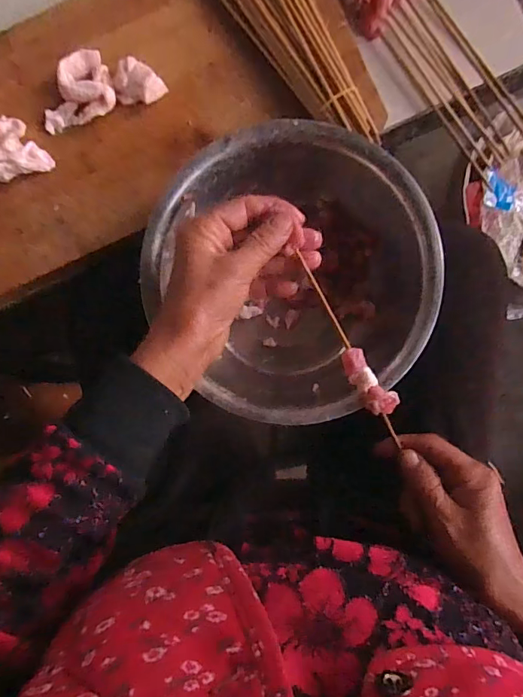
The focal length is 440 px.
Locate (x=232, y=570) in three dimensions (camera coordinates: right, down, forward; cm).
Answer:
(-1.6, 12.2, 22.9)

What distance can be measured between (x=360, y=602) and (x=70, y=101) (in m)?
0.448

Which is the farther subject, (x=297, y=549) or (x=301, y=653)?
(x=297, y=549)

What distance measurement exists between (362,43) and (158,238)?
25.4cm

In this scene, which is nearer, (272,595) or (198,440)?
(272,595)

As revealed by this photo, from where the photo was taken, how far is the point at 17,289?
402 mm

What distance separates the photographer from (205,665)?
179 millimetres

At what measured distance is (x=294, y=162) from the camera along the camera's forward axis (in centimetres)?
38.2

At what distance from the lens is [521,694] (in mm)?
195

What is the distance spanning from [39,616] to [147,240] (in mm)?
268

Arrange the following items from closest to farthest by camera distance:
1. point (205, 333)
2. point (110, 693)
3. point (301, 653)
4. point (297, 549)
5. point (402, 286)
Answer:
point (110, 693) < point (301, 653) < point (205, 333) < point (297, 549) < point (402, 286)

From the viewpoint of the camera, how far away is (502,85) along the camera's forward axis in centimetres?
41.3

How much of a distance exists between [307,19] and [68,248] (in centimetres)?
26.8

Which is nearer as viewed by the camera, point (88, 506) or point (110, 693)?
point (110, 693)

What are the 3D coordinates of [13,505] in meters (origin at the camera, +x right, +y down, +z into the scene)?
(-0.148, 0.094, 0.254)

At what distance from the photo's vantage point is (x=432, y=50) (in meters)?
0.416

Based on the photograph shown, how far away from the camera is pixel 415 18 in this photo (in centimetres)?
41.6

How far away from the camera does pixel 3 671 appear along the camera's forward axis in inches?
8.66

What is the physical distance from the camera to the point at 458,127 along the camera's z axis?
414 mm

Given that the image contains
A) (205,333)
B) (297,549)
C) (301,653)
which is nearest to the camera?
(301,653)

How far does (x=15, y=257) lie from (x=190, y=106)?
20.0cm

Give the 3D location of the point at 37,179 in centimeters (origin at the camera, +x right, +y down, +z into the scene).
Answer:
(-19.6, -14.4, 40.8)

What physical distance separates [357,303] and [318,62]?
0.193 m
